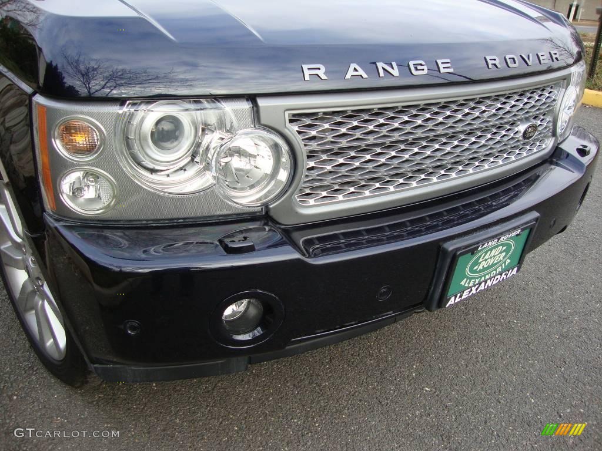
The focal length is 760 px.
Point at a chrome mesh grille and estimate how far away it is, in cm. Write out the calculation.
Pixel: (418, 143)
Opposite edges: (307, 162), (552, 117)
Apparent size = √((552 - 307)² + (162 - 117)²) = 249 px
True size ≈ 59.9 cm
Depth = focal length · true size / apparent size = 760 · 59.9 / 249 = 182.8 cm
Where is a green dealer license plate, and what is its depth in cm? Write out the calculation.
Pixel: (485, 265)
Opposite edges: (443, 303), (531, 228)
Apparent size = √((531 - 443)² + (303 - 228)²) = 116 px
True size ≈ 29.6 cm
Depth = focal length · true size / apparent size = 760 · 29.6 / 116 = 193.9 cm
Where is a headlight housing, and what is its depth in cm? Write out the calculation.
Pixel: (158, 158)
Opposite edges: (37, 155), (292, 164)
Apparent size = √((292 - 37)² + (164 - 155)²) = 255 px
True size ≈ 52.9 cm
Depth = focal length · true size / apparent size = 760 · 52.9 / 255 = 157.7 cm
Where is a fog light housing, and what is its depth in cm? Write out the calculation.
Pixel: (246, 319)
Opposite edges: (210, 331), (283, 306)
Apparent size = √((283 - 210)² + (331 - 306)²) = 77 px
True size ≈ 17.0 cm
Depth = focal length · true size / apparent size = 760 · 17.0 / 77 = 167.8 cm
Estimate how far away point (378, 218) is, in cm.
181.6
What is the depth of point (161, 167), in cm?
159.2
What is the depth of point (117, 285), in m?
1.53
